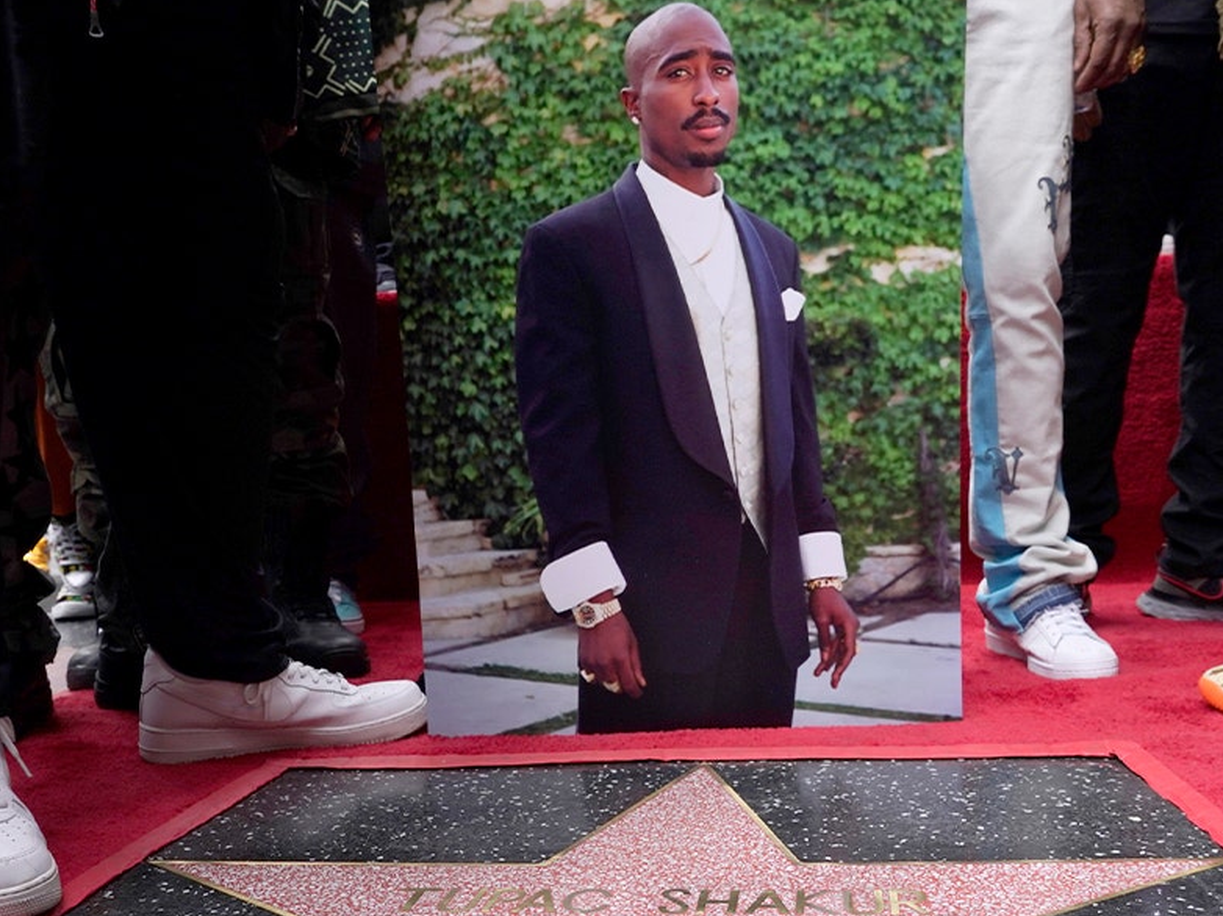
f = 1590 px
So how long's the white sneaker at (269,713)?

about 1.0 ft

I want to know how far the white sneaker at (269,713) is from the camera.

about 5.7 ft

